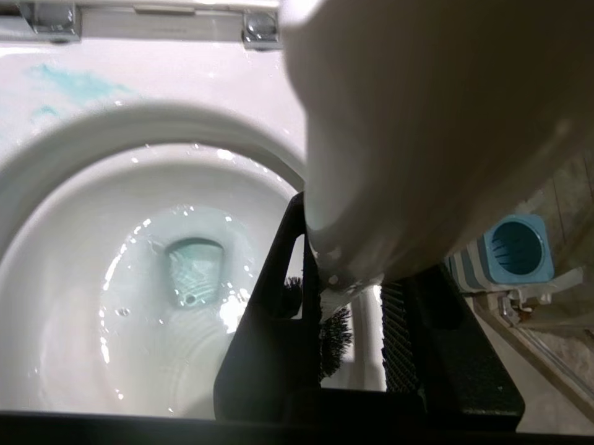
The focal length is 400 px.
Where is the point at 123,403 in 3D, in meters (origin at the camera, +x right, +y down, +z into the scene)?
(-0.159, 0.167, 0.370)

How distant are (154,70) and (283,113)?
0.319 ft

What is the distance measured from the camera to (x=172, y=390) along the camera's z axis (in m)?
0.396

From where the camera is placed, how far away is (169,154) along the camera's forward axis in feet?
1.143

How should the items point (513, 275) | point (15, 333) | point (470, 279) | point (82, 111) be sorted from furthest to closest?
point (470, 279) → point (513, 275) → point (15, 333) → point (82, 111)

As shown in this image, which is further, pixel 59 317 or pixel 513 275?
pixel 513 275

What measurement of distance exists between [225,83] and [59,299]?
23.3cm

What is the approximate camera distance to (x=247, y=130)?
1.018ft

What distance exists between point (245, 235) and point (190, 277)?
3.49 inches

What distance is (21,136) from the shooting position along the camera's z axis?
0.269 meters

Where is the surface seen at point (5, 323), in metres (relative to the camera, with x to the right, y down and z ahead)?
(-0.221, 0.077, 0.307)

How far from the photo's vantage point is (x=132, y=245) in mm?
407

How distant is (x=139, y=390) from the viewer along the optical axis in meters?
0.384

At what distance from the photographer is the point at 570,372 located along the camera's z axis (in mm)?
657

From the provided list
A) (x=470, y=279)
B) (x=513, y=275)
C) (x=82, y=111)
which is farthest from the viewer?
(x=470, y=279)

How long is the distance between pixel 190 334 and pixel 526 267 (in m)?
0.466

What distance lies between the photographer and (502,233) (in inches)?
22.59

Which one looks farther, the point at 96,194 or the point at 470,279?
the point at 470,279

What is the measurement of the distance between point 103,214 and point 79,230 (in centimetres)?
2.4

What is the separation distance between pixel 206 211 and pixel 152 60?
16.5 centimetres

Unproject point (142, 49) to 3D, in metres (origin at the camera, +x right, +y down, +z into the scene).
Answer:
(-0.112, -0.126, 0.294)

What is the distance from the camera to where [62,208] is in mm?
334

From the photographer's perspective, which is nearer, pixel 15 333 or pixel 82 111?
pixel 82 111
